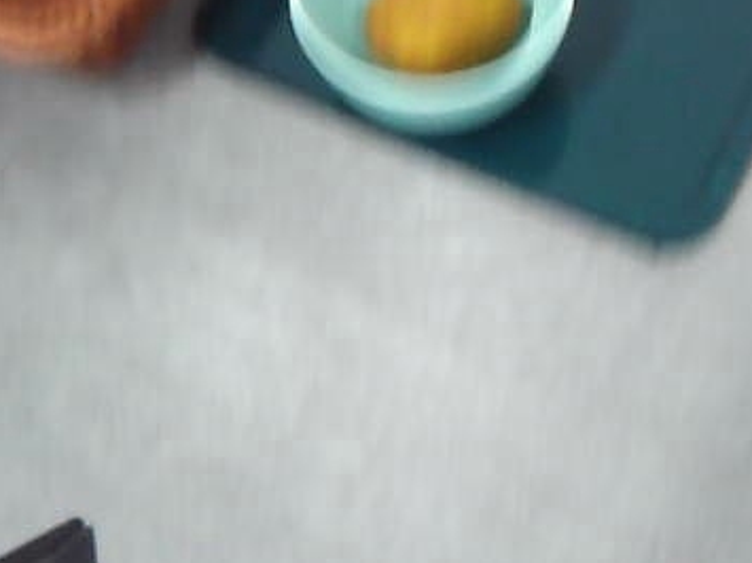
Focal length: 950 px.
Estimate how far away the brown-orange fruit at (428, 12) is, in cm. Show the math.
Physical span ≈ 6.7 cm
Edge pixels: (367, 12), (524, 12)
Apparent span = 524 − 367 = 157 px
Distance from the camera = focal length × physical span / apparent span = 950 × 6.7 / 157 = 40.5 cm
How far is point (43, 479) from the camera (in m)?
0.394
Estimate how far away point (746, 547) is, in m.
0.366
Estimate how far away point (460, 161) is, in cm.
43.0
